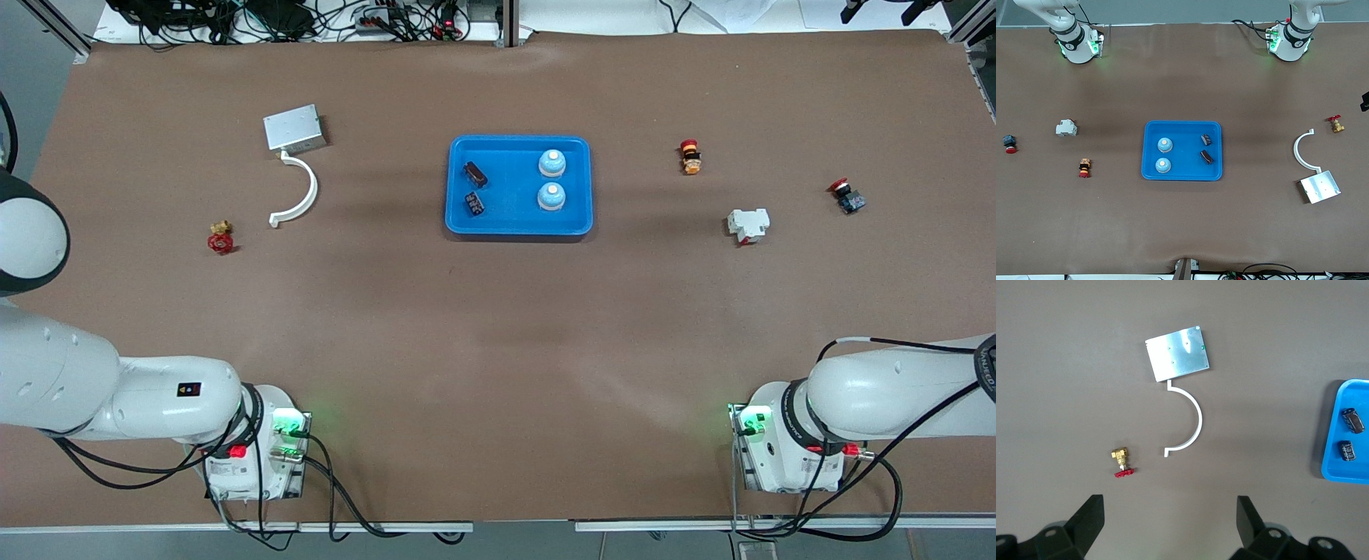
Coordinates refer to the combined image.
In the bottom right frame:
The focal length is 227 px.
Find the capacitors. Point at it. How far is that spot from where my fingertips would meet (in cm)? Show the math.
Where the fingertips would meet: pixel (1170, 508), depth ≈ 16.4 cm
Capacitors: pixel (1345, 450), depth ≈ 56.9 cm
Ahead = object depth - fingertip depth = 56.9 - 16.4 = 40.5 cm
Right of the fingertips ≈ 42.1 cm
Down from the fingertips ≈ 0.9 cm
Total distance = √(ahead² + right² + down²) = √(40.5² + 42.1² + 0.9²) = 58.4 cm
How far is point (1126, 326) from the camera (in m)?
0.552
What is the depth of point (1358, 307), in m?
0.532
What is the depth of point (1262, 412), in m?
0.584
